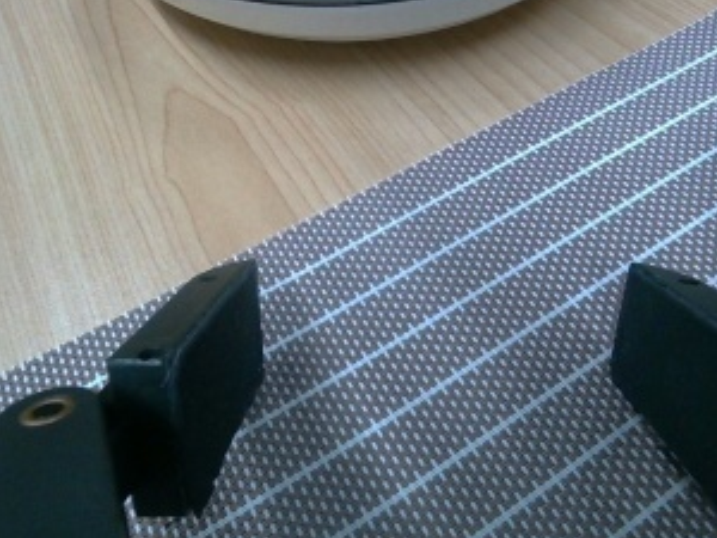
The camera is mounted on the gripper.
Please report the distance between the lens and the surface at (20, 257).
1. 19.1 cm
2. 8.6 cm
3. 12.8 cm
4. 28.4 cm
3

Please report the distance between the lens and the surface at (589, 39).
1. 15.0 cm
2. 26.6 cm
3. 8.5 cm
1

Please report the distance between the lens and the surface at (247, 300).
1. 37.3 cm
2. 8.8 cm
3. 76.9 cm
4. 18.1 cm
2

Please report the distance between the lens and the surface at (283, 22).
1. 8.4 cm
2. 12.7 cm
2

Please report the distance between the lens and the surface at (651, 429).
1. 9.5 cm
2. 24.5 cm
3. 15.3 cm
1

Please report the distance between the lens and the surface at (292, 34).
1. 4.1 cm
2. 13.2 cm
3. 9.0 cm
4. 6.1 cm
2

